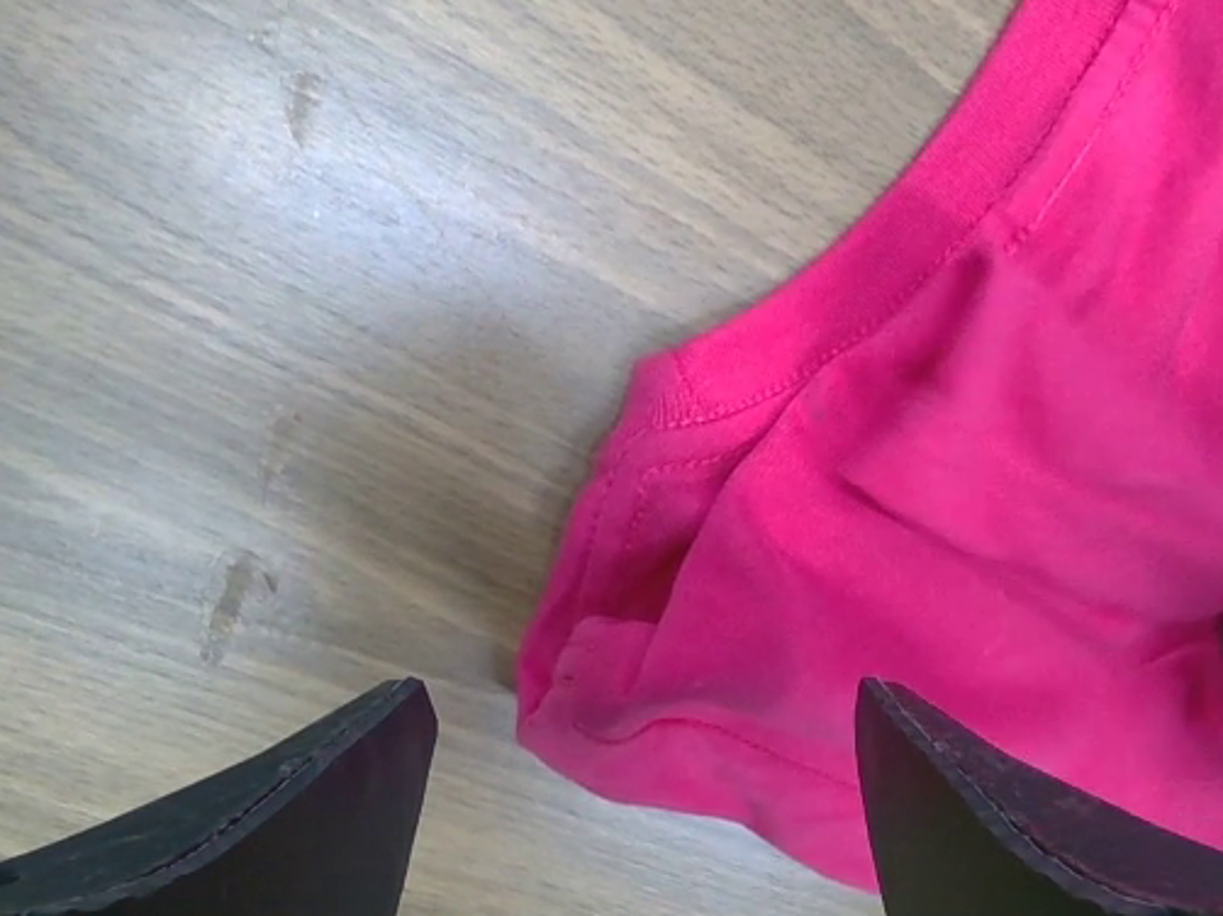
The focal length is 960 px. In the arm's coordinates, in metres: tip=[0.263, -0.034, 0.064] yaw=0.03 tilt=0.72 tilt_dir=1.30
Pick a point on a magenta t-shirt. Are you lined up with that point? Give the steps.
Magenta t-shirt: pixel (1114, 381)
Spot straight below the gripper: (590, 626)
Gap right in the image: about 0.119 m
Gap up in the image: about 0.048 m
Image right, in the arm's axes = (cos(yaw), sin(yaw)) = (cos(0.03), sin(0.03)) = (1.000, 0.030)
Image up, in the arm's axes = (-sin(yaw), cos(yaw)) = (-0.030, 1.000)
Move = gap right * image right + gap up * image up = 0.119 * (1.000, 0.030) + 0.048 * (-0.030, 1.000) = (0.118, 0.052) m
Target = tip + move = (0.263, -0.034) + (0.118, 0.052) = (0.381, 0.018) m
Distance to move = sqrt(0.118^2 + 0.052^2) = 0.129 m
Lined up (within 0.02 m)? 0.129 >= 0.02, so no
